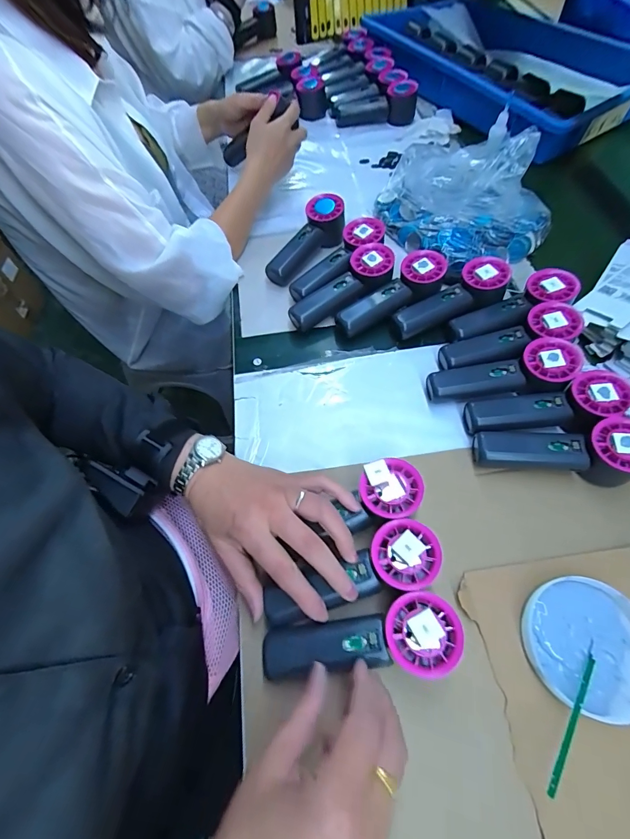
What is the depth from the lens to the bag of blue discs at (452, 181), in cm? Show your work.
Opposite edges: (374, 213), (550, 213)
Physical size across the view ≈ 26.6 cm
Size in pixels = 550 - 374 = 176 px
Focal length ≈ 370 px
Depth = focal length × physical size / size in pixels = 370 × 26.6 / 176 = 55.9 cm
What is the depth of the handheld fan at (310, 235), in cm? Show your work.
Opposite edges: (340, 196), (281, 287)
Physical size across the view ≈ 15.8 cm
Size in pixels = √((340 - 281)² + (287 - 196)²) = 108 px
Depth = focal length × physical size / size in pixels = 370 × 15.8 / 108 = 54.1 cm
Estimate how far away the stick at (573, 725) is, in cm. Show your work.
Opposite edges: (592, 654), (549, 797)
Physical size across the view ≈ 11.1 cm
Size in pixels = √((592 - 549)² + (797 - 654)²) = 149 px
Depth = focal length × physical size / size in pixels = 370 × 11.1 / 149 = 27.6 cm
